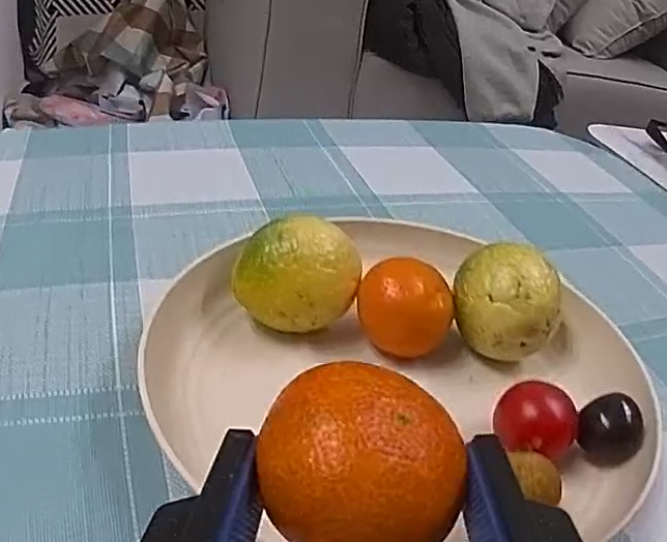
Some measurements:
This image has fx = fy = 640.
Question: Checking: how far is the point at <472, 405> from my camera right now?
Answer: Roughly 11.8 inches from the viewpoint.

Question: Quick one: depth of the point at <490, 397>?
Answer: Roughly 12.0 inches from the viewpoint.

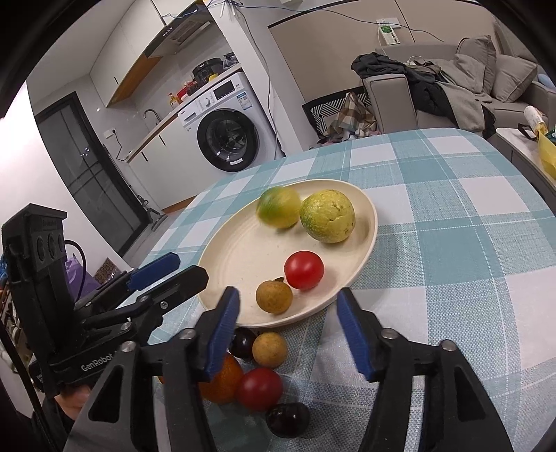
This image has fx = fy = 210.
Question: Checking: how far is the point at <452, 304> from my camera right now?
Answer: Roughly 4.9 inches from the viewpoint.

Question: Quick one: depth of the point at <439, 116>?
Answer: Roughly 28.5 inches from the viewpoint.

